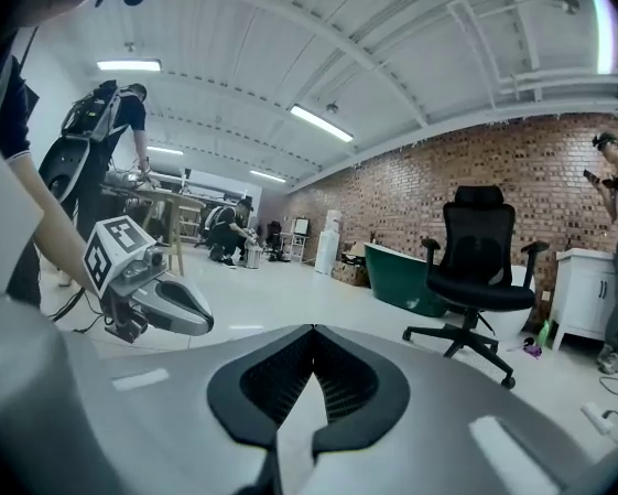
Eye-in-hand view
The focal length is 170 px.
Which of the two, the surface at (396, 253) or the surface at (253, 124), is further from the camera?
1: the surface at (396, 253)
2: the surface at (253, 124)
2

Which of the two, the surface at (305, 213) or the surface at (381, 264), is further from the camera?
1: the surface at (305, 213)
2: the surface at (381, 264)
1

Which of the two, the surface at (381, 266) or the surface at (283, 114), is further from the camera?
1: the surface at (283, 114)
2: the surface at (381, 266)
1

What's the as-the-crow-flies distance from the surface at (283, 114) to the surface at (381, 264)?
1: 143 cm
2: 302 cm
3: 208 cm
2

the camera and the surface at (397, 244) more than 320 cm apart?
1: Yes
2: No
2

